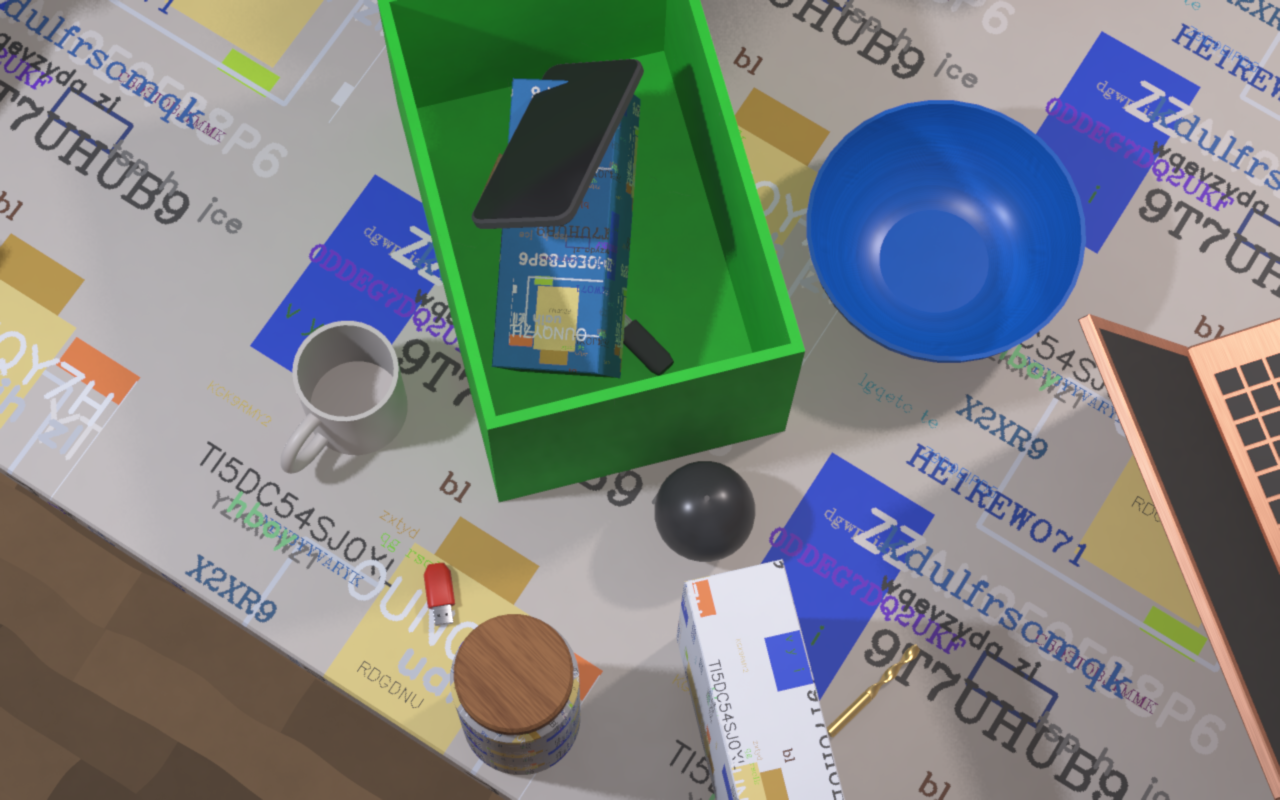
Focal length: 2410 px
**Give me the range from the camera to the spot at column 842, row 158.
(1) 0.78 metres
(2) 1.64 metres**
(2) 1.64 metres

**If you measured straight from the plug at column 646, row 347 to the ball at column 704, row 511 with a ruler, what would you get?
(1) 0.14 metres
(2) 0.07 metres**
(1) 0.14 metres

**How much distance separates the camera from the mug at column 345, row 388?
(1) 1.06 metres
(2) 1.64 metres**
(2) 1.64 metres

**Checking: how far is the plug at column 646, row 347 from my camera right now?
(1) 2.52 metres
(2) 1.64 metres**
(2) 1.64 metres

